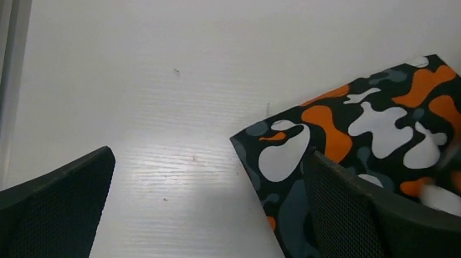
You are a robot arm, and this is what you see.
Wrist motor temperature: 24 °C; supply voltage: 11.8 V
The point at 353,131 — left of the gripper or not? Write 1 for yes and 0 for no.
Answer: 0
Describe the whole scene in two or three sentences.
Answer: A piece of dark fabric with an orange, white and grey camouflage-like pattern lies on a plain pale surface. Two dark gripper fingers reach in from the bottom of the view, and one of them overlaps the fabric.
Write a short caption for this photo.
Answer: A robot gripper hovers over a boldly patterned cloth on a pale surface.
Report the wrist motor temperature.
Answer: The wrist motor temperature is 24 °C.
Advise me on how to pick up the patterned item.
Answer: Pinch the fabric gently near a corner or edge and lift it slowly so it doesn't bunch up or slip.
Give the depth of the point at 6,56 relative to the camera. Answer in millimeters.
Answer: 333 mm
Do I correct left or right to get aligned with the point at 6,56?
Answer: Left
